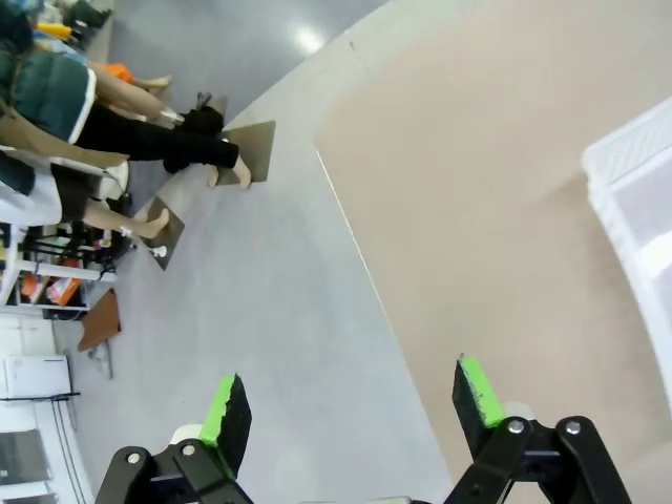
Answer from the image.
- Tell me the distance from the viewpoint to pixel (x=623, y=348). Measure in inches.
- 8.4 inches
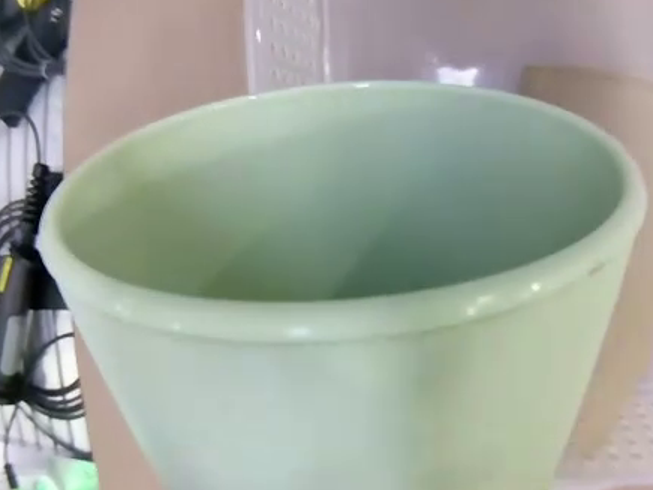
- Tell me the distance from the viewpoint to pixel (x=39, y=29). Measure in inches.
- 19.6 inches
